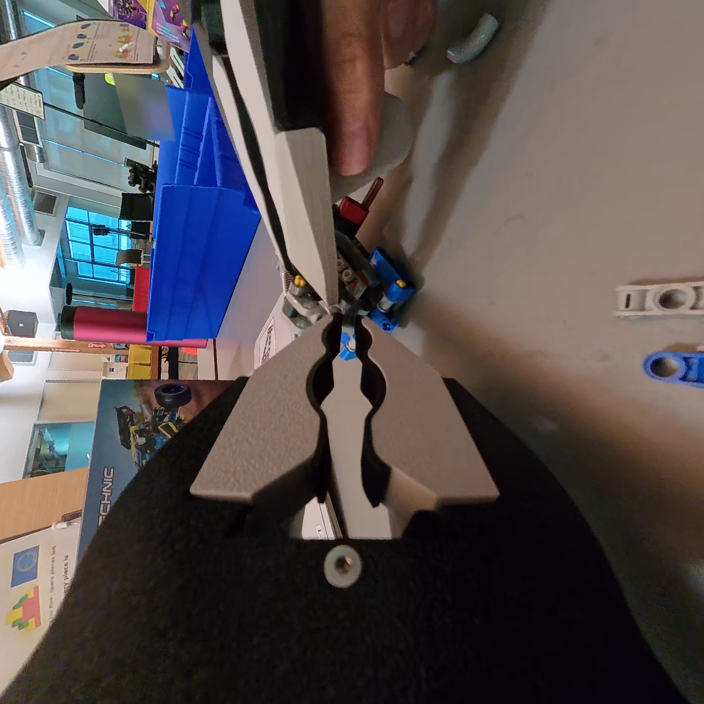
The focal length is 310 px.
So how far is the surface at (338, 227) from the surface at (266, 57)?
~8.1 centimeters.

For this image, is the camera closer to the surface at (266, 57) or not, when compared with the surface at (134, 405)?
Yes.

How far is the surface at (417, 462) from where the picture was taken?
~7.2 centimeters.

Find the distance between the surface at (63, 114) and the camera.
~487.0 centimeters.

Distance between the surface at (490, 313) and the surface at (63, 114) please
~763.2 centimeters.

Tell me the distance from the viewpoint to the surface at (490, 313).
~12.2 centimeters.

